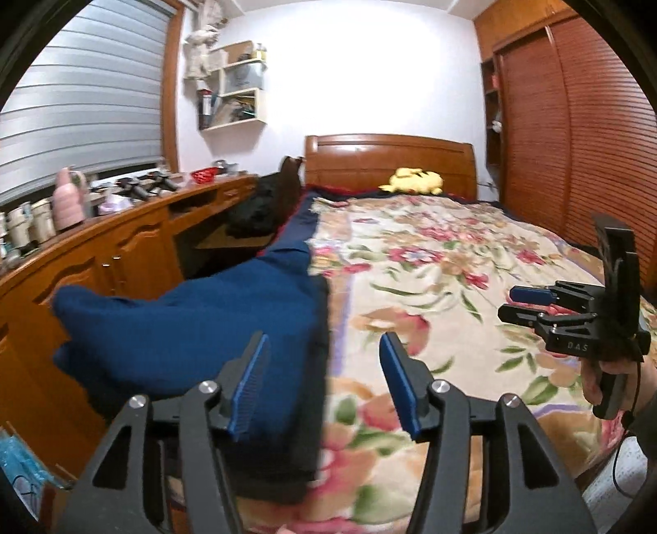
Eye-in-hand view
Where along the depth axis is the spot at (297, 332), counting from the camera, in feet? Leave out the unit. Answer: 0.8
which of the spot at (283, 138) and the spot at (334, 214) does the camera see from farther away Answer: spot at (283, 138)
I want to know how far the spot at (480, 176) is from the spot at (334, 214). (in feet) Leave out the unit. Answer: 5.2
